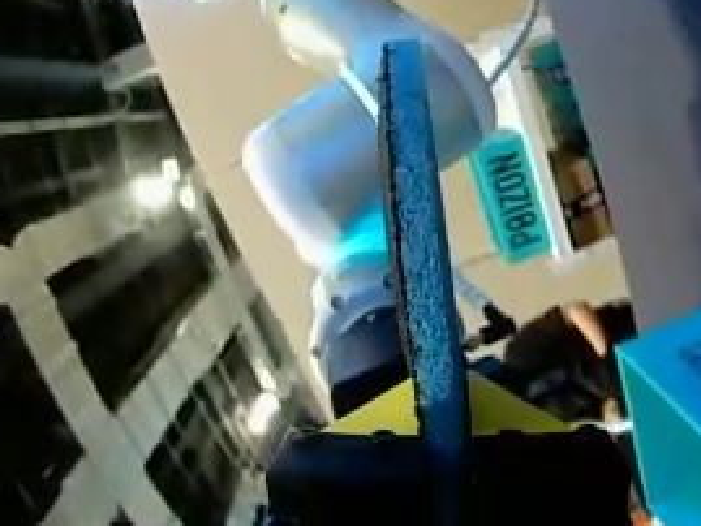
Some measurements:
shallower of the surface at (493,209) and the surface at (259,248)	The surface at (493,209).
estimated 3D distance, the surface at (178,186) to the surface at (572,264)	6.51 metres.
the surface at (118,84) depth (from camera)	6.41 metres.
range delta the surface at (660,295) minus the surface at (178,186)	-6.54 metres.
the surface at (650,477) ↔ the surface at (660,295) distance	0.29 metres.
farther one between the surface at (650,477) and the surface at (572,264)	The surface at (572,264).
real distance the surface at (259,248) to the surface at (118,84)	5.27 metres.
